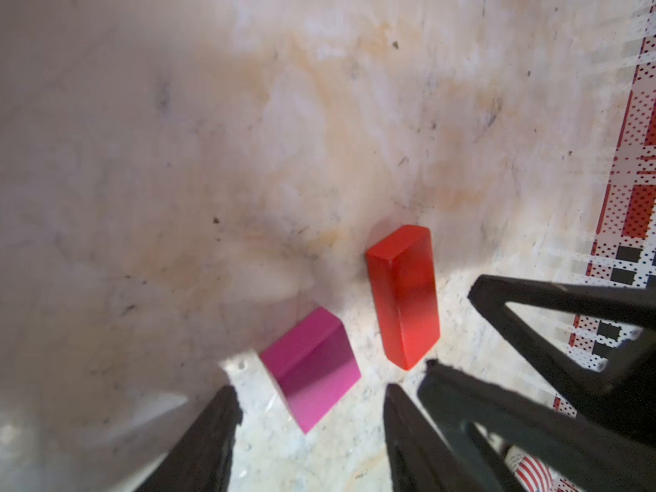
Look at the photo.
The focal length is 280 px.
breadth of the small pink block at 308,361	29 mm
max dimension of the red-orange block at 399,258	64 mm
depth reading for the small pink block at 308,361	97 mm
